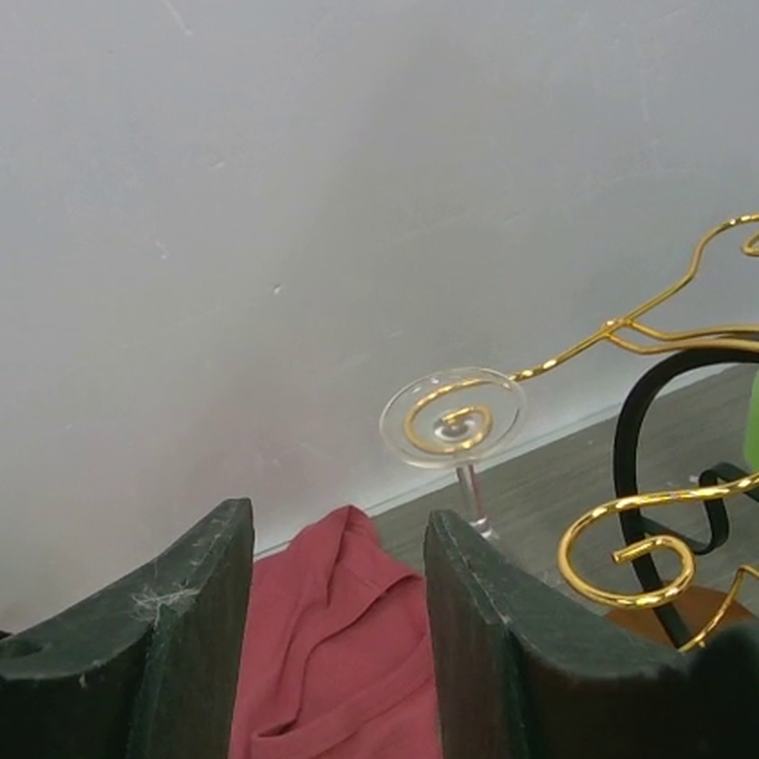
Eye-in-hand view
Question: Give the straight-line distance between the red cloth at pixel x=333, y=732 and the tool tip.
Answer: approx. 35.5 cm

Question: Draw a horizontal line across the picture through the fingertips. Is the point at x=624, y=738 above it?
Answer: no

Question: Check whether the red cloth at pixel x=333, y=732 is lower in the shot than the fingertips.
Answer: yes

